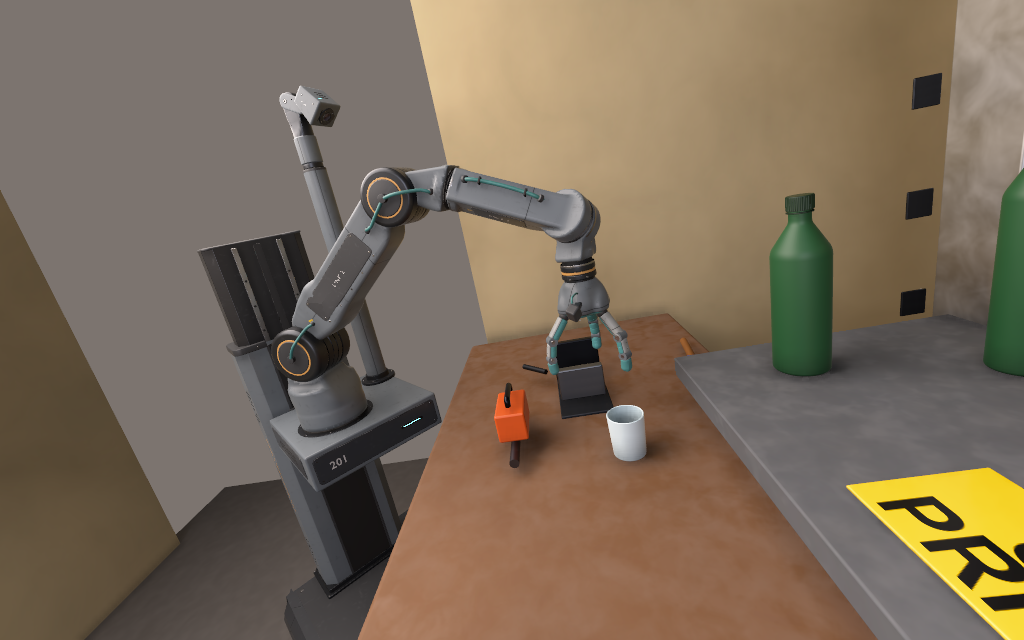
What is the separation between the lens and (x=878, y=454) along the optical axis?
18.17 inches

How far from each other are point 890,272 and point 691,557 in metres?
1.210

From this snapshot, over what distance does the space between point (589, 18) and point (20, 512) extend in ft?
7.579

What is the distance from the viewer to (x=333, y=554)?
3.871ft

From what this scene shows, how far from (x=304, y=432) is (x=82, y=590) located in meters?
1.459

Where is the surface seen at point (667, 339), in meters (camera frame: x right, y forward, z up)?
(0.388, 1.078, -0.049)

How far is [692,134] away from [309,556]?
2.000 meters

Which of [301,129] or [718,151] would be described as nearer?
[301,129]

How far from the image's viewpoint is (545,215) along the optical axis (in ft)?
2.273

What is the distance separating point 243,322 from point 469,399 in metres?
0.554

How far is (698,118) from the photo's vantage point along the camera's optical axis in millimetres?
1130

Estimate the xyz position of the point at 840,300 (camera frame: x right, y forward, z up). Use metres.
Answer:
(0.951, 1.249, 0.056)

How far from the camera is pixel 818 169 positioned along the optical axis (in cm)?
115.1

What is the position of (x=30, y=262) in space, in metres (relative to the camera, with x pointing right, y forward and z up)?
(-1.754, 1.572, 0.209)

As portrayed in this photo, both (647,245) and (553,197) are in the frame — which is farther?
(647,245)

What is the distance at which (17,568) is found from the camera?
1392 mm

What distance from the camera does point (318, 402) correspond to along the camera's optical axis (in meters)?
0.895

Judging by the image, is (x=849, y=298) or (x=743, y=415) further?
(x=849, y=298)

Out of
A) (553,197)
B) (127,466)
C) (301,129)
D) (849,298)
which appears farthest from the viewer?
(127,466)

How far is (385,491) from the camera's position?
1271mm

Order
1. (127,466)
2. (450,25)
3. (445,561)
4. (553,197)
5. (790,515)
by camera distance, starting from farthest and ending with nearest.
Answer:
(127,466) > (450,25) > (553,197) > (445,561) > (790,515)

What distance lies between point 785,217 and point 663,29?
0.592 meters

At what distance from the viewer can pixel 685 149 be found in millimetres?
1153
